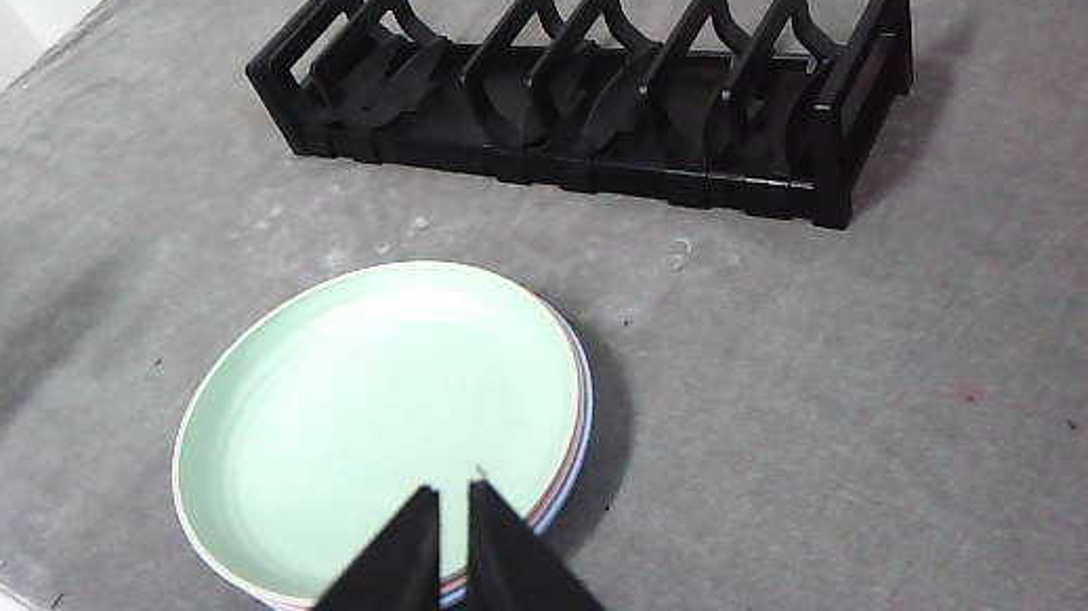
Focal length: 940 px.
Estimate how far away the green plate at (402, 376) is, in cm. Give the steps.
True span ≈ 20.3 cm
Edge pixels: (172, 467), (579, 390)
Span in the image = √((579 − 172)² + (467 − 390)²) = 414 px
Distance from the camera = focal length × true span ÷ span in the image = 940 × 20.3 ÷ 414 = 46.1 cm
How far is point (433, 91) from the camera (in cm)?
67.2
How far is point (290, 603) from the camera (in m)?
0.410
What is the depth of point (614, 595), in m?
0.393
